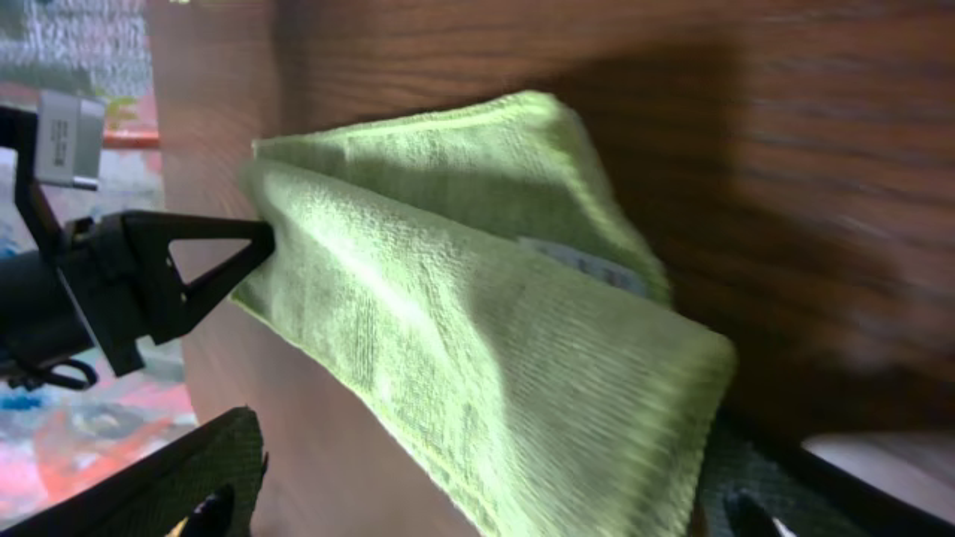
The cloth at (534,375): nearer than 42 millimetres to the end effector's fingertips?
Yes
